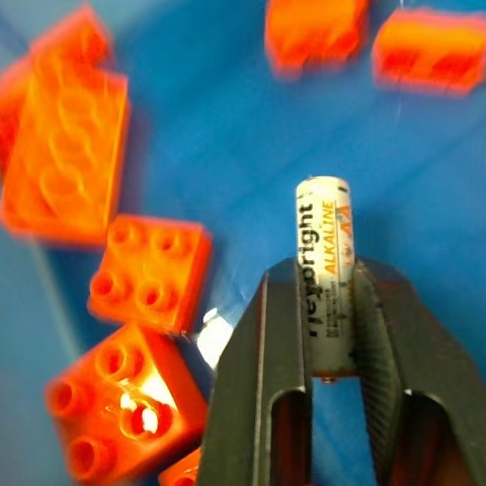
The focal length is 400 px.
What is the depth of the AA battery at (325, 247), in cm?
9.7
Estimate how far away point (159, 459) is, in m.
0.100
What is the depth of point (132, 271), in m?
0.124
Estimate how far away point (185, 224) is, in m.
0.137
